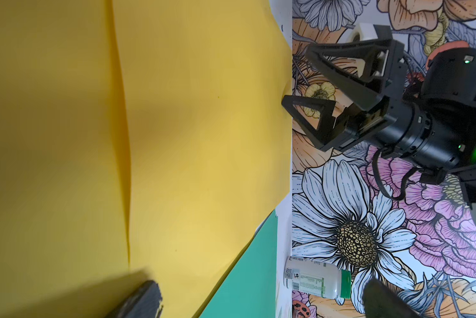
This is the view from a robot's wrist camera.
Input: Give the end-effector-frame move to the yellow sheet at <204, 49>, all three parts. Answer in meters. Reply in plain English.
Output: 0.034 meters to the left, 0.091 meters up and 0.076 meters forward from the fingertips.
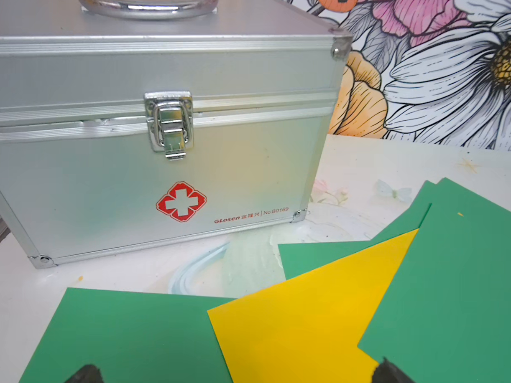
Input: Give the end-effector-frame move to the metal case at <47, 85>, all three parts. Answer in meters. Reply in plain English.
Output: 0.103 meters to the left, 0.081 meters up and 0.103 meters forward from the fingertips.
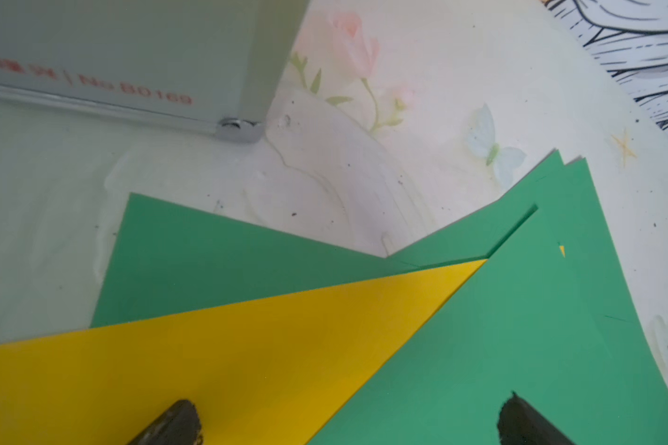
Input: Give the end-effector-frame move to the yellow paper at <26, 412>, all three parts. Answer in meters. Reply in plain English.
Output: 0.084 meters to the left, 0.014 meters up and 0.008 meters back from the fingertips.
